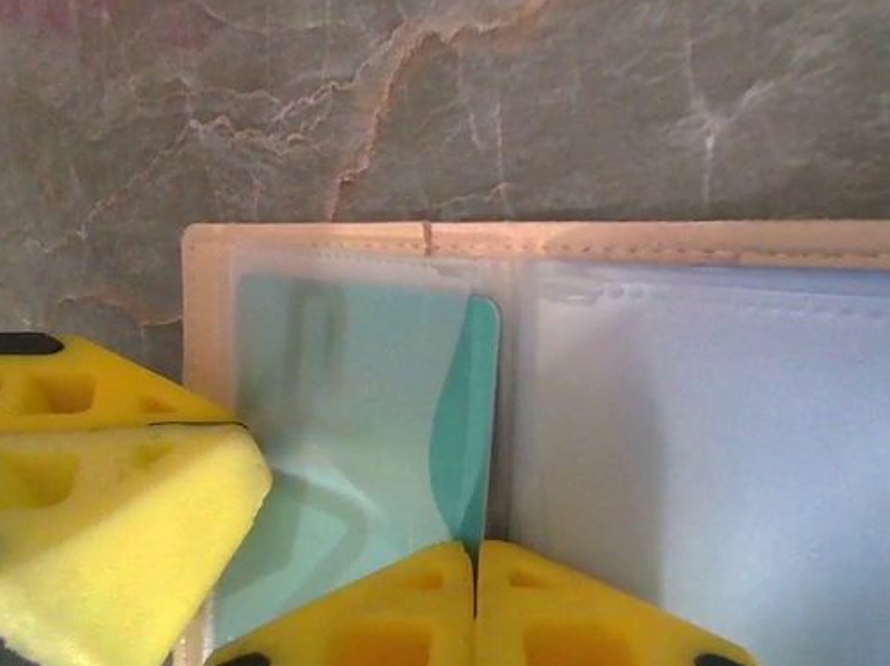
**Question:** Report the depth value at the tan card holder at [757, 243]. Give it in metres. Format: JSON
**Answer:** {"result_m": 0.074}

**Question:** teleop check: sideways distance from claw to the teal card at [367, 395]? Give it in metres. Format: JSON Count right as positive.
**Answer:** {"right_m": -0.018}

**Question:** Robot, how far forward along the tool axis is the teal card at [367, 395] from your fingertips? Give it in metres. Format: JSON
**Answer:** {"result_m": 0.023}

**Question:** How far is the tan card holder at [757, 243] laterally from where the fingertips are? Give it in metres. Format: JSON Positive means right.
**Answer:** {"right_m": 0.029}

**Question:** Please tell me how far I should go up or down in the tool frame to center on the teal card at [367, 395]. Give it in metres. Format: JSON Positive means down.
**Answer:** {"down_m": -0.015}

